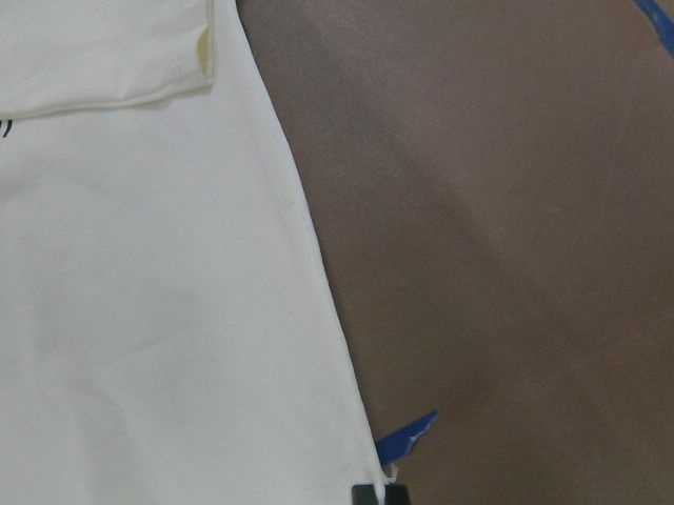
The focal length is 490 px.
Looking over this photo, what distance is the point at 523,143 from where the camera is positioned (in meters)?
0.225

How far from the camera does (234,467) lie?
0.216 meters

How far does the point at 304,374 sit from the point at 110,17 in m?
0.229

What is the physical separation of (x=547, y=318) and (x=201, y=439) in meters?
0.162

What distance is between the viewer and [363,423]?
20.3cm

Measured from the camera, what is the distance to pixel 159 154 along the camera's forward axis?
0.838 feet

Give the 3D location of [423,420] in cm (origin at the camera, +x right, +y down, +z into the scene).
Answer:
(3.6, 7.2, 20.7)

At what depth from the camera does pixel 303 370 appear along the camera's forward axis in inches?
8.57

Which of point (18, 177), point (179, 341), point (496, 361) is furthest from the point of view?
point (18, 177)

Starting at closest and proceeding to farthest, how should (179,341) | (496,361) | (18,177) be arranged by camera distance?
1. (496,361)
2. (179,341)
3. (18,177)

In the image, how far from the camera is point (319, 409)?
8.32 inches

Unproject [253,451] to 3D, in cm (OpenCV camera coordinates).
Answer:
(-3.8, 8.9, 21.6)

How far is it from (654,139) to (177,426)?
0.252 m

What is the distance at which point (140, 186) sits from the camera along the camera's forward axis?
0.254m

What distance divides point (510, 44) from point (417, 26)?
47 millimetres

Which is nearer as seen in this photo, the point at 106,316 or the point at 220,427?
the point at 220,427

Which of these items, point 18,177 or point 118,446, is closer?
point 118,446

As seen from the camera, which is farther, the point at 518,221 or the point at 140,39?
the point at 140,39

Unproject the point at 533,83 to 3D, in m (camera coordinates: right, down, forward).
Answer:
(0.093, -0.079, 0.231)

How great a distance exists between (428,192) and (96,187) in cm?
17.3

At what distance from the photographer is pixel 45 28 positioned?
28.4 centimetres

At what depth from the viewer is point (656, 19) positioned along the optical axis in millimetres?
227

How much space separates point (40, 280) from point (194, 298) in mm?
87
